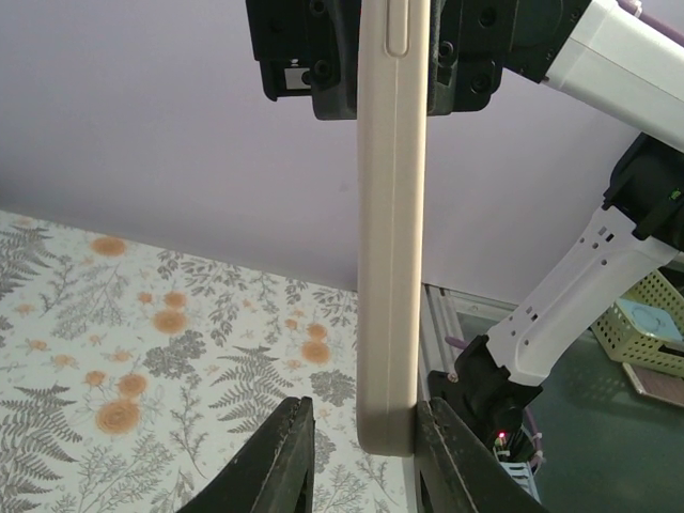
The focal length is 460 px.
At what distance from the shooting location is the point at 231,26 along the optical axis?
0.599 meters

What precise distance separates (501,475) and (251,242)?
745 mm

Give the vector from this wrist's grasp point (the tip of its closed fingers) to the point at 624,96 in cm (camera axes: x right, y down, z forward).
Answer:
(18.5, -14.1, 20.7)

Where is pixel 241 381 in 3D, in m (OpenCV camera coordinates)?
(-0.122, 0.151, 0.565)

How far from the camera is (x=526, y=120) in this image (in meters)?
0.673

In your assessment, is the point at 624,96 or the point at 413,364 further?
the point at 624,96

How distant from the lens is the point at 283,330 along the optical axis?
0.652 m

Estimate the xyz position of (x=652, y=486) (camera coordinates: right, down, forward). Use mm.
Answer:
(422, 313, 610)

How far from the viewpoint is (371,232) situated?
0.088 m

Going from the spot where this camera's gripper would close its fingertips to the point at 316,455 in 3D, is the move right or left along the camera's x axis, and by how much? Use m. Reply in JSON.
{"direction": "left", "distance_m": 0.032}

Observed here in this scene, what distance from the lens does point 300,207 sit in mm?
750

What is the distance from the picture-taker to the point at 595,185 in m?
0.735

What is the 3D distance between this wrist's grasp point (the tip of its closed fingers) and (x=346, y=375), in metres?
0.540

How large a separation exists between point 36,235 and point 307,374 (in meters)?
0.430

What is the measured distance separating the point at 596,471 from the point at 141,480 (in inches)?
22.02

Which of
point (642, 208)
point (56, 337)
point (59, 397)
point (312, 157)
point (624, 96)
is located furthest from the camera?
point (312, 157)

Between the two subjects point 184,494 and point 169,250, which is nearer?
point 184,494

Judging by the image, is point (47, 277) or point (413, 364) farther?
point (47, 277)

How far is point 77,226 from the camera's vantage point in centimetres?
76.0

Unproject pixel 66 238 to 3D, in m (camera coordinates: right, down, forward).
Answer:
(-0.396, -0.025, 0.673)

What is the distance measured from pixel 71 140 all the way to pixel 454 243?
2.026 ft

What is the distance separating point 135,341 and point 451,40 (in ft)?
1.703

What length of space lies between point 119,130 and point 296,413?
70.1 cm

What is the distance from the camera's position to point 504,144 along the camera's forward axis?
0.694 meters

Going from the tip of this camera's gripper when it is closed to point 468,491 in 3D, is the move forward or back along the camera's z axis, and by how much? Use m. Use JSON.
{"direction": "back", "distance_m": 0.038}

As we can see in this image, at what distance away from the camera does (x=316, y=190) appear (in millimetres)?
732

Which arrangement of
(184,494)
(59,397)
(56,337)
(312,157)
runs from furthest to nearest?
(312,157) > (56,337) > (59,397) > (184,494)
